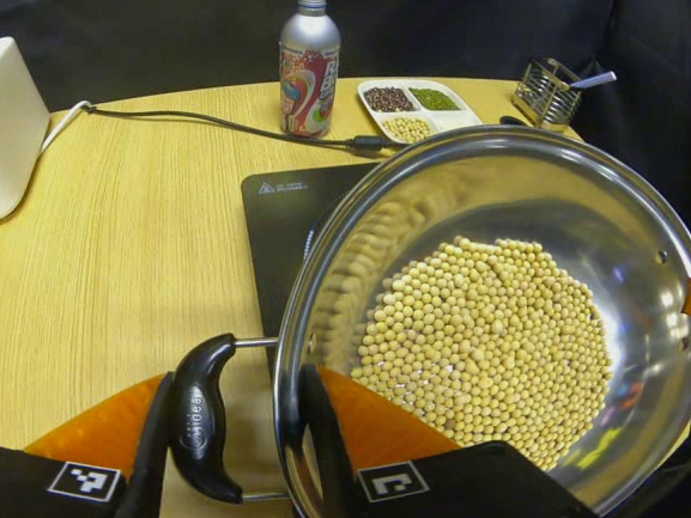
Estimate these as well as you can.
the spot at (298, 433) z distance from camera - 11.8 cm
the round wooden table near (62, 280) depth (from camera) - 27.0 cm
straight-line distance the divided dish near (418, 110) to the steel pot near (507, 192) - 27.3 cm
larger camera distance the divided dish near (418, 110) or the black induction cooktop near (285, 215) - the divided dish
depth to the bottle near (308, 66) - 32.1 cm
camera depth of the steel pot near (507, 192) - 21.6 cm
